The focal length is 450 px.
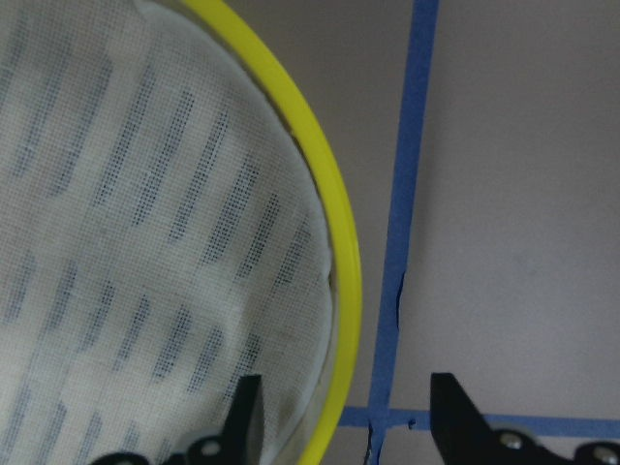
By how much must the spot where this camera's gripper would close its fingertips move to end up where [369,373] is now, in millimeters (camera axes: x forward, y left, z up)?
(40, -13, -4)

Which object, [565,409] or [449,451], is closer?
[449,451]

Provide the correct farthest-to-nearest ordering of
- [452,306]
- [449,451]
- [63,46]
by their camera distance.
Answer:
[452,306]
[63,46]
[449,451]

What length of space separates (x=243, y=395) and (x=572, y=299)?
15.3 centimetres

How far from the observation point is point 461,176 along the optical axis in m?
0.19

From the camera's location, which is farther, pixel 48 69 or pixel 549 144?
pixel 549 144

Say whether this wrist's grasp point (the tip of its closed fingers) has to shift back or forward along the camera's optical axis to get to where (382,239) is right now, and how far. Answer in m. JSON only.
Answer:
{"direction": "forward", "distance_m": 0.030}

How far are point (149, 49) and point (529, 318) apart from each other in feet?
0.62

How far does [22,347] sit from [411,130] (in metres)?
0.18

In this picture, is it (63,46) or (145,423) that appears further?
(145,423)

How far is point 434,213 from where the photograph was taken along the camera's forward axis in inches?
7.45

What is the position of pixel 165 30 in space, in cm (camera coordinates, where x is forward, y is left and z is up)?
(15.4, 5.2, 6.9)

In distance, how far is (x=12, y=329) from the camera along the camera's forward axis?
17.3 centimetres

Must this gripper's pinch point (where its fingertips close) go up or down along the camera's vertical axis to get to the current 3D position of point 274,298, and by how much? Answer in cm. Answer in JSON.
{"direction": "up", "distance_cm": 3.3}

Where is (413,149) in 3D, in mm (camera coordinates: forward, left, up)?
(184, -40, 33)

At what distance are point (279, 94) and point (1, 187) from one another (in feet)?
0.36

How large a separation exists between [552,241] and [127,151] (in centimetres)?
17.9

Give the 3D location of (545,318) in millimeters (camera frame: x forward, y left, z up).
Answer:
(202, -104, -40)

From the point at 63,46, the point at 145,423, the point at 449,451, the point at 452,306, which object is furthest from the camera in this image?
the point at 452,306

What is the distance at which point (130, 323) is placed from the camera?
0.576 feet

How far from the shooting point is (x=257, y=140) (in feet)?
0.54

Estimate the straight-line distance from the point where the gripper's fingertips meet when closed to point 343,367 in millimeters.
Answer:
11

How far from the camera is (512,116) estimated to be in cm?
18.5

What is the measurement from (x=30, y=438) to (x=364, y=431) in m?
0.14

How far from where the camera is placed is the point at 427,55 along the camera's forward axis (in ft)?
0.58

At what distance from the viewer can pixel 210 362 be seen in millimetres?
178

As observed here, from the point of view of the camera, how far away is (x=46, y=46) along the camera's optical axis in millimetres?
154
